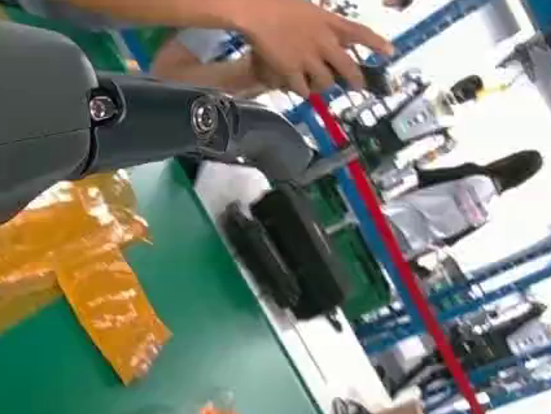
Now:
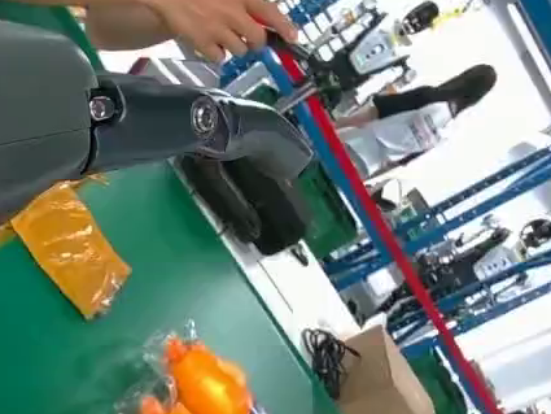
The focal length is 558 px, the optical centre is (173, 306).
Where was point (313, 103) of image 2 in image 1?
[354, 167]
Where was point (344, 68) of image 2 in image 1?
[386, 133]
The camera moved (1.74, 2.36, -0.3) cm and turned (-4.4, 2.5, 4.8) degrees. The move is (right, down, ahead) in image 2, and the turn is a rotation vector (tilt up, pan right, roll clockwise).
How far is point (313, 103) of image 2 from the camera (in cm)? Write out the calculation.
In image 1: (354, 167)
Lens distortion: small
With the camera's turn undone = (354, 167) rotated by (4.4, -2.5, -4.8) degrees = (317, 109)
Disparity in y = 109 − 103 = 6 px, too small to triangulate
Depth by eye ≈ 205.7 cm
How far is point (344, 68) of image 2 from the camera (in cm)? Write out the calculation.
In image 1: (386, 133)
Lens distortion: small
With the camera's turn undone = (386, 133) rotated by (4.4, -2.5, -4.8) degrees = (347, 71)
Disparity in x = 347 − 344 = 3 px, too small to triangulate
Depth by eye ≈ 311.7 cm
